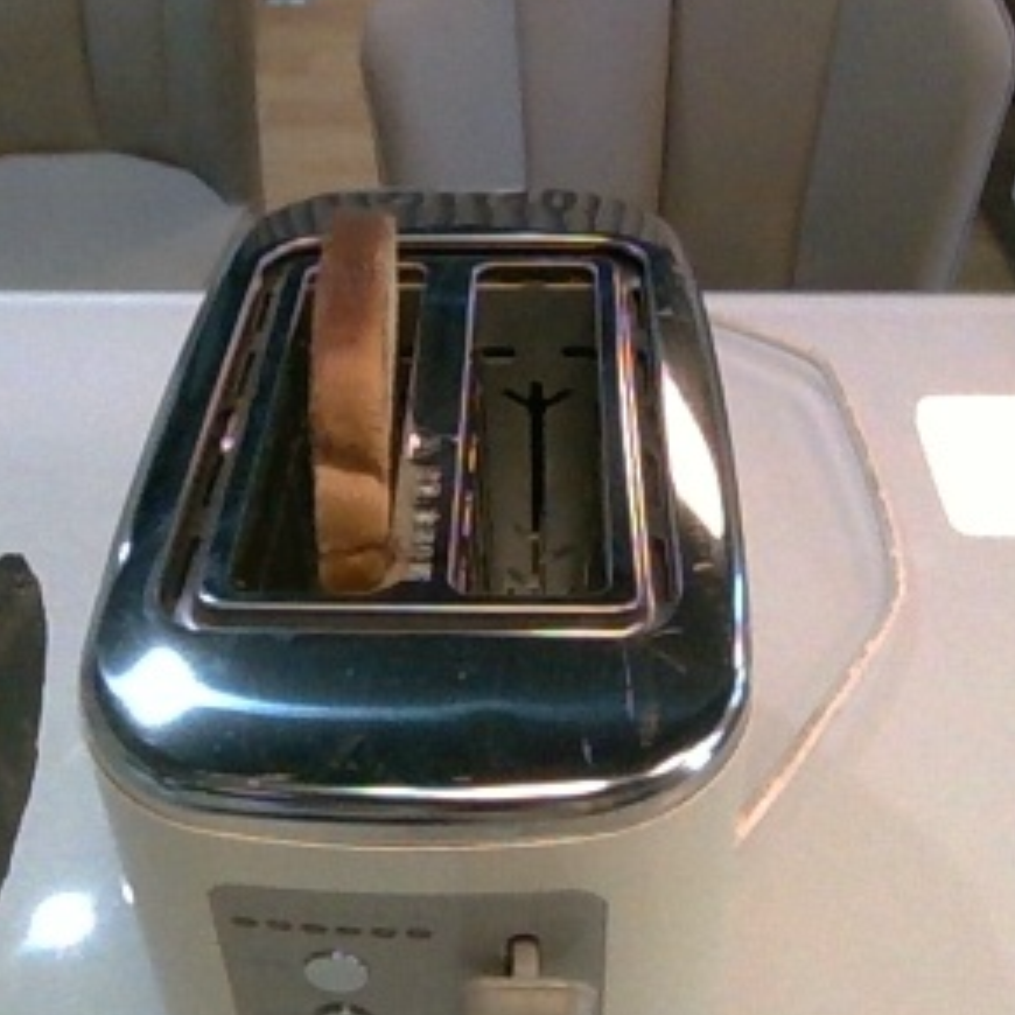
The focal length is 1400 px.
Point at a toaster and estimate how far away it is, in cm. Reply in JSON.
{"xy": [418, 813], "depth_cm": 27.0}
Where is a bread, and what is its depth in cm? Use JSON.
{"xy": [355, 288], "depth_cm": 35.4}
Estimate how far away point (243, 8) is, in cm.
136.3
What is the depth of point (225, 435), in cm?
36.7
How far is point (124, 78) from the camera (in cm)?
144.5
